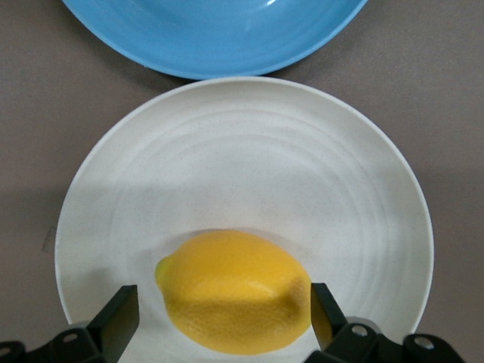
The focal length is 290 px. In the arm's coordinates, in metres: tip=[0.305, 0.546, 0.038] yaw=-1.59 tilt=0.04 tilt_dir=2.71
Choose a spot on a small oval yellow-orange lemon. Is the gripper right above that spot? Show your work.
Small oval yellow-orange lemon: pixel (234, 291)
Spot straight below the gripper: (224, 289)
Error right in the image: about 0.007 m
Error up in the image: about 0.011 m
Image right, in the arm's axes = (cos(yaw), sin(yaw)) = (cos(-1.59), sin(-1.59)) = (-0.019, -1.000)
Image up, in the arm's axes = (-sin(yaw), cos(yaw)) = (1.000, -0.019)
Move = error right * image right + error up * image up = 0.007 * (-0.019, -1.000) + 0.011 * (1.000, -0.019) = (0.011, -0.007) m
New position = tip + move = (0.305, 0.546) + (0.011, -0.007) = (0.316, 0.539) m
Distance to move = sqrt(0.011^2 + (-0.007)^2) = 0.013 m
Lined up (within 0.02 m)? 0.013 < 0.02, so yes
